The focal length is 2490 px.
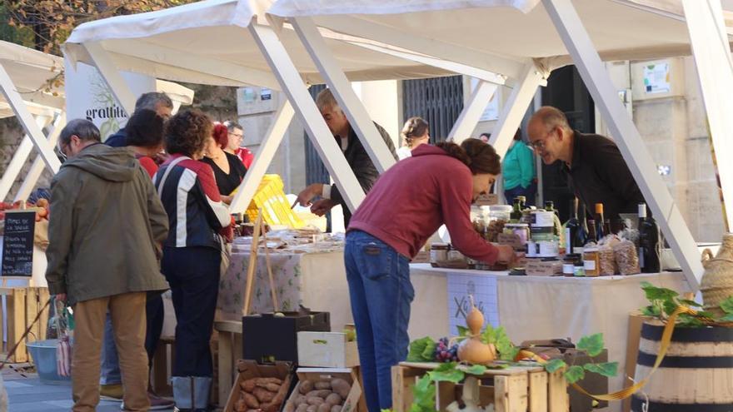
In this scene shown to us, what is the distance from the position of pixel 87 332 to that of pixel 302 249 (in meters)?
1.92

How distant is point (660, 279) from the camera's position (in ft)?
36.2

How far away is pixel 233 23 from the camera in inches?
556

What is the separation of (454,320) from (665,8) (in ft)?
6.07

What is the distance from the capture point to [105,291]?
1246 centimetres

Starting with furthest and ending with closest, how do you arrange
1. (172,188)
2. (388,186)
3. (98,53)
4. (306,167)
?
(306,167) > (98,53) > (172,188) > (388,186)

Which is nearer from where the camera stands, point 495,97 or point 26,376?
point 26,376

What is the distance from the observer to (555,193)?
88.3 feet

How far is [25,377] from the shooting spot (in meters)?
18.1

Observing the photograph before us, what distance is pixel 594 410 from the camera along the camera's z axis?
10546 millimetres

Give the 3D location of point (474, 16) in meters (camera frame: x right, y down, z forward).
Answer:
(0.58, -1.03, 13.49)

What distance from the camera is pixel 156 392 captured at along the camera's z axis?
15.7 m

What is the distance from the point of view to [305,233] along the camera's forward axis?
1530 cm

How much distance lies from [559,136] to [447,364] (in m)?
3.87

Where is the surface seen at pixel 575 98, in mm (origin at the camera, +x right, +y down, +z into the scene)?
(2278, -1168, 27056)

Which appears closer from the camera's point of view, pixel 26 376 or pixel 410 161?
pixel 410 161

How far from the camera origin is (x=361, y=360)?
11237 millimetres

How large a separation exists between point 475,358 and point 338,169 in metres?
5.07

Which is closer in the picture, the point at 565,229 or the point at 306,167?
the point at 565,229

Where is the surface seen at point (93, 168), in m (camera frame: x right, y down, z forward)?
(-1.38, -0.19, 12.59)

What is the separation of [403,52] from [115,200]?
14.3 ft

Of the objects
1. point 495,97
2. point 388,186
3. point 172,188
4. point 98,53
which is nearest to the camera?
point 388,186

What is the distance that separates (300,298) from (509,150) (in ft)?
39.6
